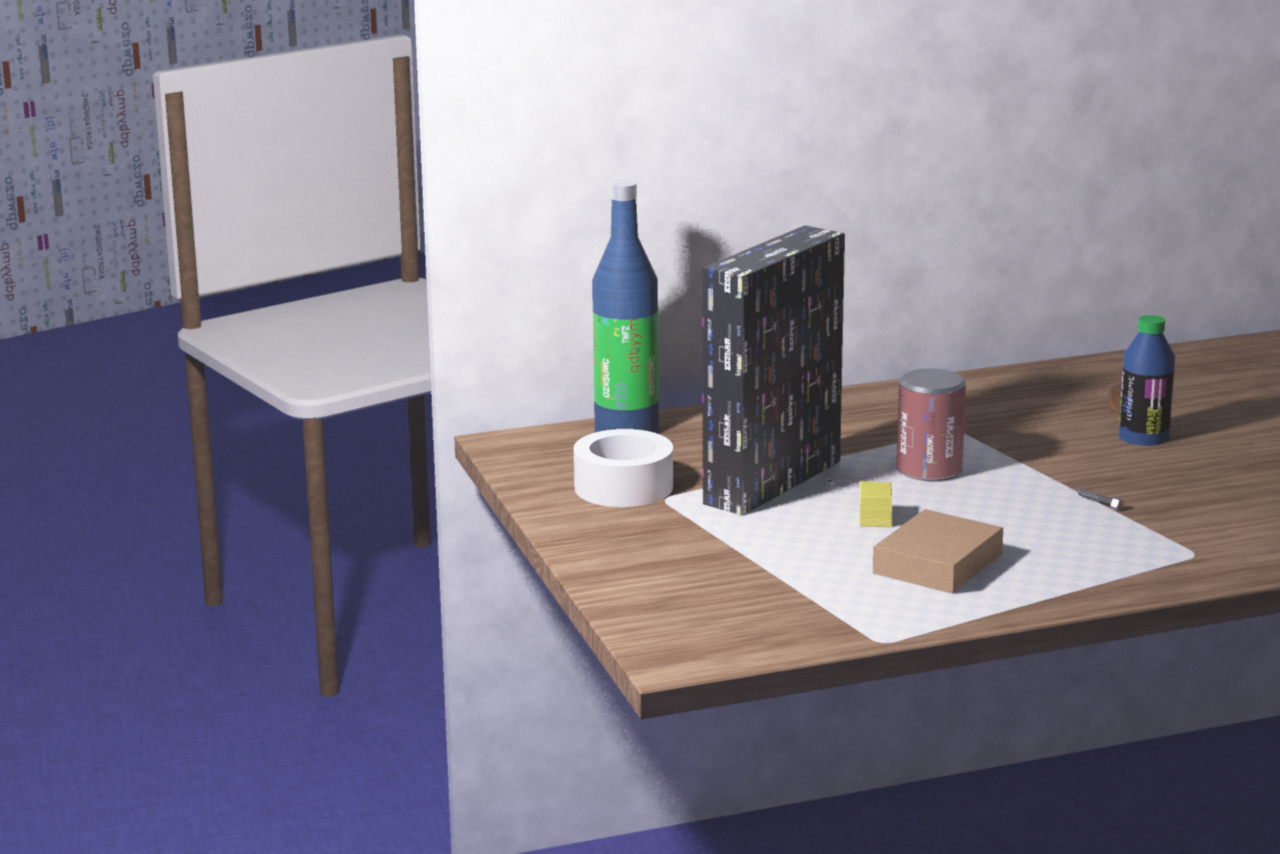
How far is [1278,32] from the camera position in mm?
3092

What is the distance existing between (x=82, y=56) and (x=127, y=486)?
3.643 feet

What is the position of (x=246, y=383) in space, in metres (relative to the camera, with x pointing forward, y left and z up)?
(3.502, 0.563, 0.062)

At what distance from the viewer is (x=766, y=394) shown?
8.615ft

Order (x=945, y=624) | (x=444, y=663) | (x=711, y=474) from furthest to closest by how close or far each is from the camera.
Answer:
1. (x=444, y=663)
2. (x=711, y=474)
3. (x=945, y=624)

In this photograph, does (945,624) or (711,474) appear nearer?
(945,624)

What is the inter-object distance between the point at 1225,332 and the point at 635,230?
89.7 cm

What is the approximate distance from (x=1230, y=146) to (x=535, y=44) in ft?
3.088

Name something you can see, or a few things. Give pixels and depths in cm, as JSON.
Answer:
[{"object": "bolt", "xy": [1103, 499], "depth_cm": 265.4}]

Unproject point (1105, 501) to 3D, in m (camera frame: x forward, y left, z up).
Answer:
(2.652, -0.504, -0.081)

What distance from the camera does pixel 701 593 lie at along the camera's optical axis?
8.073 feet

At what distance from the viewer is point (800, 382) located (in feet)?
8.779

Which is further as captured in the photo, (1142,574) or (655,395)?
(655,395)

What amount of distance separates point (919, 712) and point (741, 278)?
947 millimetres

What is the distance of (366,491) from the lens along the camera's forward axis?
4.278 metres

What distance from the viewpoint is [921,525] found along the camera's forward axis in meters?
2.535

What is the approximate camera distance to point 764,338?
2599mm

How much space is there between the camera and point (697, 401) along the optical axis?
9.871ft
